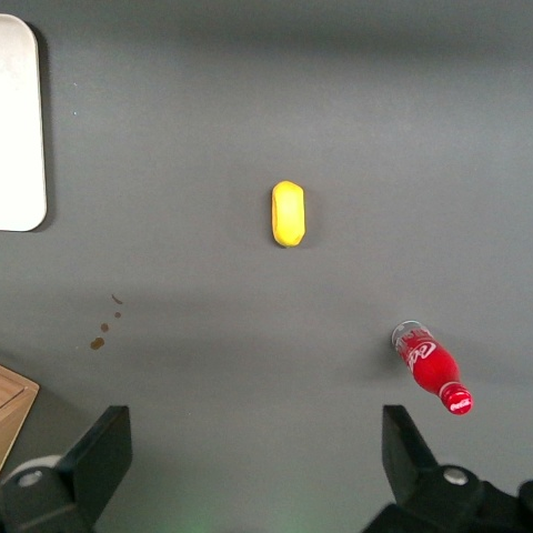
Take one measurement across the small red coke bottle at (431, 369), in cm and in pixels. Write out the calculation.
Physical size ≈ 5.0 cm
Opposite edges: (418, 382), (449, 354)
Apparent size = √((449 − 418)² + (382 − 354)²) = 42 px
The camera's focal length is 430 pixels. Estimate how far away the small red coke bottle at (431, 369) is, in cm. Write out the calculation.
Depth = focal length × physical size ÷ apparent size = 430 × 5.0 ÷ 42 = 51.2 cm
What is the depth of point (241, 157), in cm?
56.0
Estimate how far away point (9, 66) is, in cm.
53.6
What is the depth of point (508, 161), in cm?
56.1
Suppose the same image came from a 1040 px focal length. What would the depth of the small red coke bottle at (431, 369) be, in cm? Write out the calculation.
Depth = focal length × physical size ÷ apparent size = 1040 × 5.0 ÷ 42 = 123.8 cm
